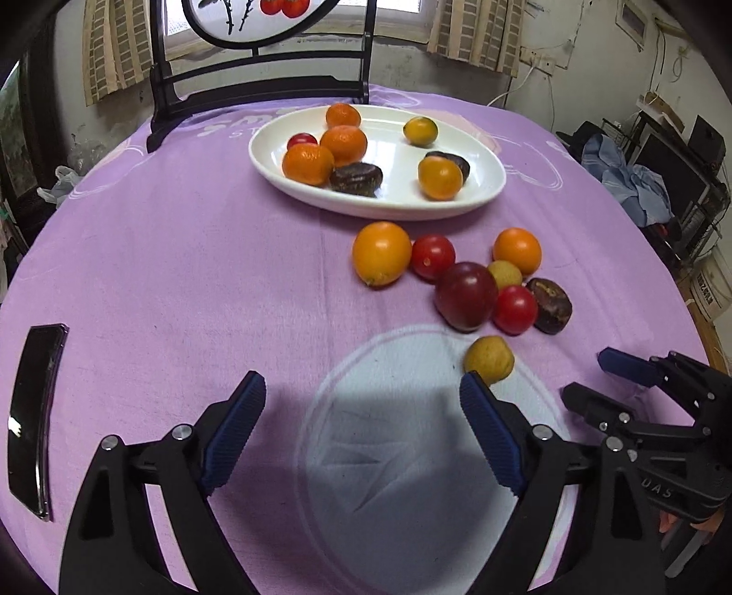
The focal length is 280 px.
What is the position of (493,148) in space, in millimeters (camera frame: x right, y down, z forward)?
(182, -211, 317)

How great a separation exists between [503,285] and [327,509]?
0.535 feet

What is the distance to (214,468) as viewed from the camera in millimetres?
62

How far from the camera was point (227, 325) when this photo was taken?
0.150 metres

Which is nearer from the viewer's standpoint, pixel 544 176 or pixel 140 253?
pixel 140 253

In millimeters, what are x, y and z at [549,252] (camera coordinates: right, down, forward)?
(173, -45, 216)

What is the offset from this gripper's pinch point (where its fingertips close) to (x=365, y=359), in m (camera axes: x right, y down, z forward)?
(0.002, -0.004, 0.017)

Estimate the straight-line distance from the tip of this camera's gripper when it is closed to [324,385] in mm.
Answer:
21

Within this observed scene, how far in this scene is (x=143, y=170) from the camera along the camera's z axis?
251mm

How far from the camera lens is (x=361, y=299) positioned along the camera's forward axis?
169mm

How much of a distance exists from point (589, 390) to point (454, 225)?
0.539 feet

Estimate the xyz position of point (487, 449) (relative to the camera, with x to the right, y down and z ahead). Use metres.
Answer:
(0.043, 0.051, 0.080)

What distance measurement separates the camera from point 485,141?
1.071 feet

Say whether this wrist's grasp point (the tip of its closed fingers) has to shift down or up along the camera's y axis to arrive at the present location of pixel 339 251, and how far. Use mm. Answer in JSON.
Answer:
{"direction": "up", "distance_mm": 68}

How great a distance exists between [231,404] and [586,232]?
361 millimetres

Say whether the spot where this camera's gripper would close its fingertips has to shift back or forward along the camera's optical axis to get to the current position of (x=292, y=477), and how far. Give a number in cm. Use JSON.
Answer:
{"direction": "back", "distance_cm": 2.2}

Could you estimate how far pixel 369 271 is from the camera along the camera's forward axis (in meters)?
0.159

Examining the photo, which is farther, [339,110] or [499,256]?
[339,110]

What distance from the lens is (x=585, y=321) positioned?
17.5 centimetres

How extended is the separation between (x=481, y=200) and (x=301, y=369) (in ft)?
0.551

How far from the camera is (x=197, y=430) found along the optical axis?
0.072m

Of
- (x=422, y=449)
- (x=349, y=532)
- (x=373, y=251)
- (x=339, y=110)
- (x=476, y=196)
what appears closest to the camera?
(x=349, y=532)

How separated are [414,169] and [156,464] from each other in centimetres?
29.8

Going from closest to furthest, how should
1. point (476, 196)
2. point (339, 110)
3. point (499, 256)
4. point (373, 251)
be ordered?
point (373, 251) < point (499, 256) < point (476, 196) < point (339, 110)

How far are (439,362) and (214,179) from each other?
26.1 cm

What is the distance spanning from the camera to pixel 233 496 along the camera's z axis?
9.8 centimetres

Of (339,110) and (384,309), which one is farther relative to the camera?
(339,110)
